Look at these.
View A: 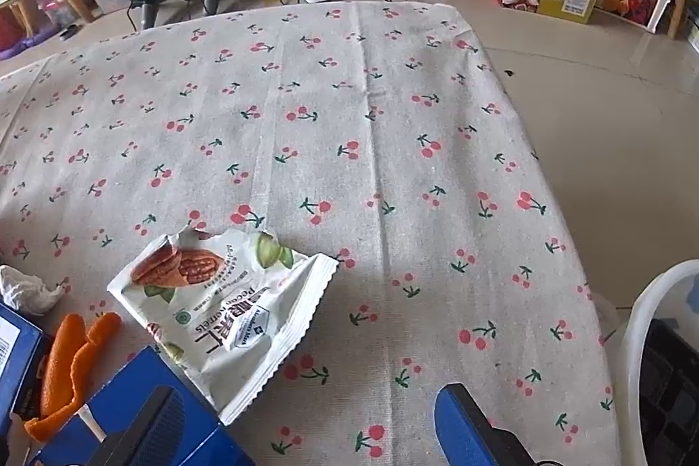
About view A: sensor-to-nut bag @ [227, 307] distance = 18.0 centimetres
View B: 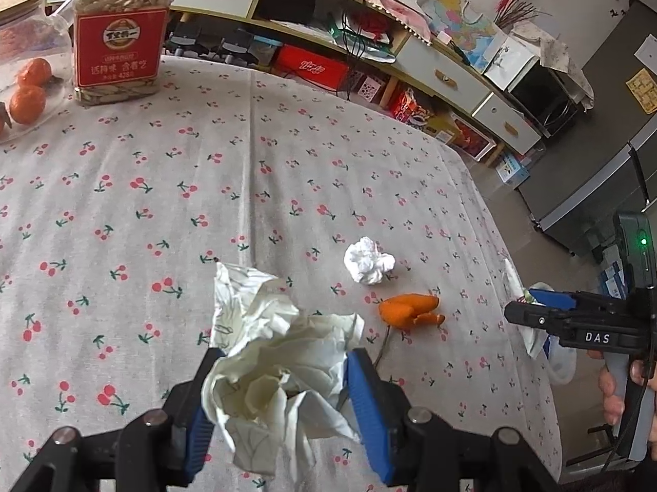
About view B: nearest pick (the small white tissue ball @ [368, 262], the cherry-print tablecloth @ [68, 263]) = the cherry-print tablecloth
